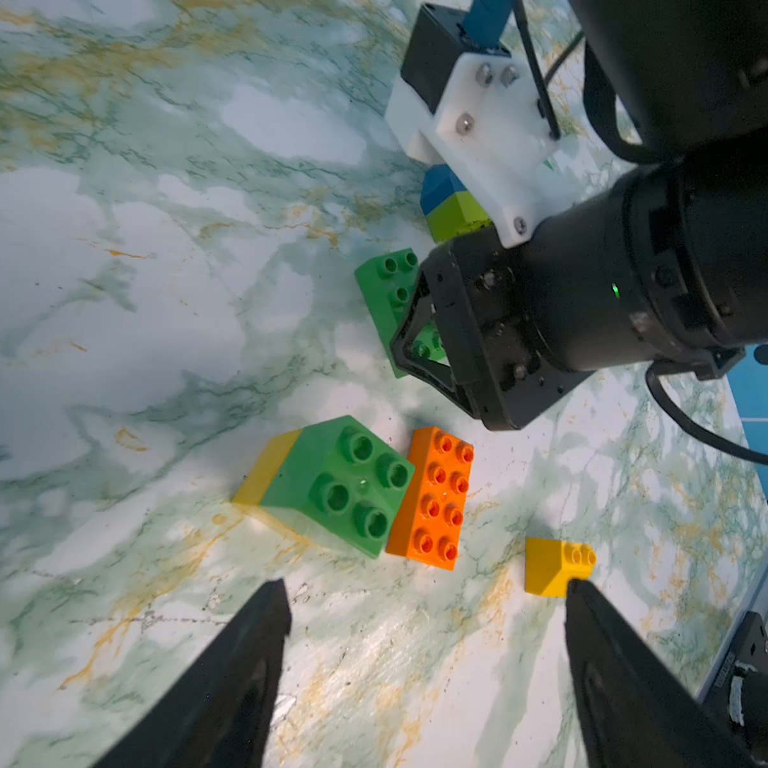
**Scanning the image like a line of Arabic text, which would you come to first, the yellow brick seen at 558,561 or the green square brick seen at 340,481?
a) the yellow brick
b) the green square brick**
a

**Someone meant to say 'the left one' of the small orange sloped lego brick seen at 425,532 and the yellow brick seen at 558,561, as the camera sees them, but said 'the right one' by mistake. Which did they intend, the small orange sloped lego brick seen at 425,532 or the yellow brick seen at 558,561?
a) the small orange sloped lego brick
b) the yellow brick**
a

